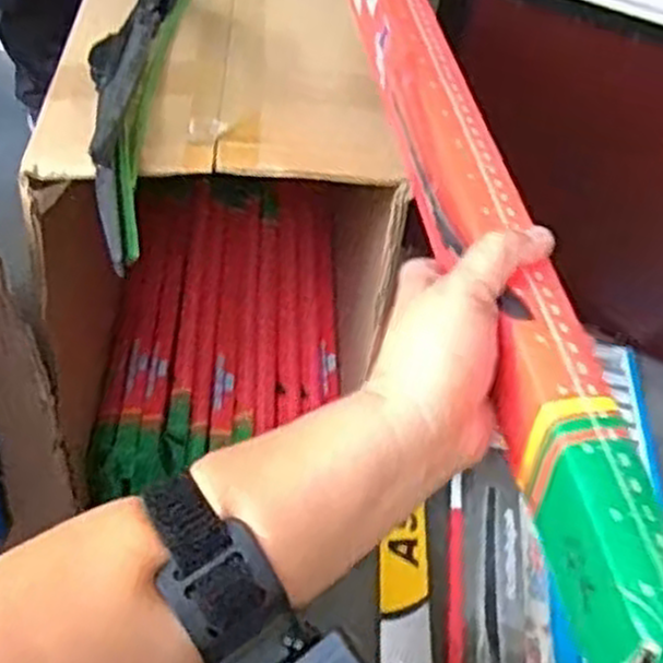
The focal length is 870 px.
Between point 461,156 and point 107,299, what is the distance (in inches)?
28.54

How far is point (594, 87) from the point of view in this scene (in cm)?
105.1

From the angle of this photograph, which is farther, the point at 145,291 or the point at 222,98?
the point at 145,291

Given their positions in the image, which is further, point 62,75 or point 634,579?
point 62,75

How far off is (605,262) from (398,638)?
552mm

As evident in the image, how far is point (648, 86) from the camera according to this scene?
1.020m

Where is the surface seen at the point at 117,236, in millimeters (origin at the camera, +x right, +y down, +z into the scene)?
(-130, -57, 512)

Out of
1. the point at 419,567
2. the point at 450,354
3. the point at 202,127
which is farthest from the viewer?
the point at 419,567

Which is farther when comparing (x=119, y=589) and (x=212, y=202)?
(x=212, y=202)

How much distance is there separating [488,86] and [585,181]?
173mm

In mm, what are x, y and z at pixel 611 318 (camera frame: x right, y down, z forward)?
(371, -21, 1206)

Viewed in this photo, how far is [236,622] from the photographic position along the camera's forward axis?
30.1 centimetres

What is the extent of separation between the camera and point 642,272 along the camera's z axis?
1148 millimetres

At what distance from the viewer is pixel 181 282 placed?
1.106m

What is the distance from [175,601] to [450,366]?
13.5 cm

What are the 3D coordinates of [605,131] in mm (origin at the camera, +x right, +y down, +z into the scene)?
(332, -245, 1075)

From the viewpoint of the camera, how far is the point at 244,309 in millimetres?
1087

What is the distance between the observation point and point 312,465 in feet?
1.082

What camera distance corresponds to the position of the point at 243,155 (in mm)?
605

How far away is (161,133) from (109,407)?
451mm

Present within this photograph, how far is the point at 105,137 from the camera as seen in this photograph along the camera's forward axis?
563 millimetres

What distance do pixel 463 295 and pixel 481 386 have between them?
0.037 m

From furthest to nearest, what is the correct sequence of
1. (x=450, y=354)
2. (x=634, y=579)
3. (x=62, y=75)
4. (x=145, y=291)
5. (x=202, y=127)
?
(x=145, y=291) → (x=62, y=75) → (x=202, y=127) → (x=450, y=354) → (x=634, y=579)
